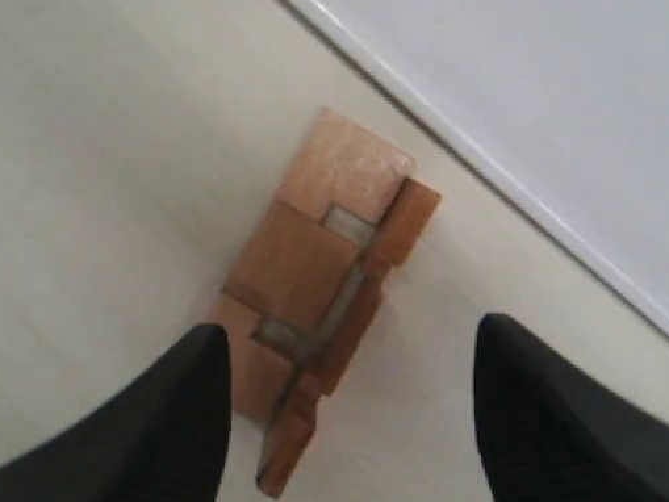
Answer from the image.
<question>I'd like the distance from the camera to the spot at (x=597, y=313). Give it in mm. No need to be exact. Say it as you would aloud.</question>
<answer>one hundred sixty-four millimetres</answer>
<question>Checking: how far is the spot at (x=38, y=489) from my camera right now in mm? No need to be exact. Say it as you would aloud.</question>
<answer>sixty-five millimetres</answer>
<question>More than 300 millimetres between the camera and the spot at (x=501, y=118)?</question>
<answer>no</answer>
<question>Along the viewing direction, how far away is the spot at (x=346, y=133) in mm? No need to be exact. Say it as you would aloud.</question>
<answer>one hundred fifty-four millimetres</answer>
